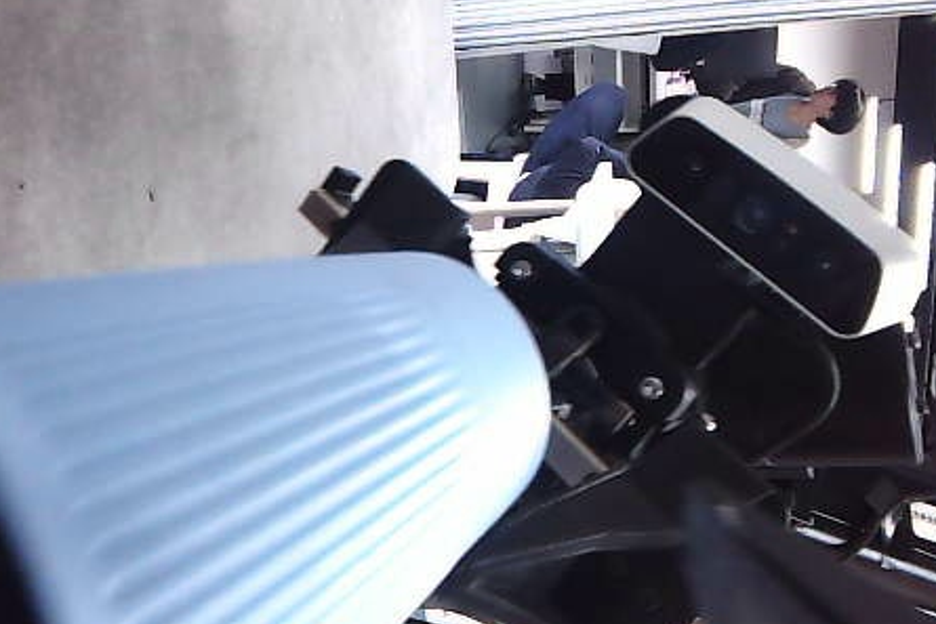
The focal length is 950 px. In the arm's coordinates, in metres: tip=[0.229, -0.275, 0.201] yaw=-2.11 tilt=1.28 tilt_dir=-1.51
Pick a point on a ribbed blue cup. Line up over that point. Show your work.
Ribbed blue cup: pixel (236, 465)
Going straight down, the gripper lands at: (383, 515)
Offset right in the picture ≈ -0.030 m
Offset up in the picture ≈ 0.005 m
Picture right, in the arm's axes = (cos(yaw), sin(yaw)) = (cos(-2.11), sin(-2.11)) = (-0.513, -0.858)
Picture up, in the arm's axes = (-sin(yaw), cos(yaw)) = (0.858, -0.513)
Move = offset right × picture right + offset up × picture up = -0.030 × (-0.513, -0.858) + 0.005 × (0.858, -0.513) = (0.020, 0.023) m
Goal = tip + move = (0.229, -0.275) + (0.020, 0.023) = (0.249, -0.252) m
Length of the move = √(0.020² + 0.023²) = 0.030 m
Lined up before moving (within 0.02 m)? 0.030 ≥ 0.02, so no
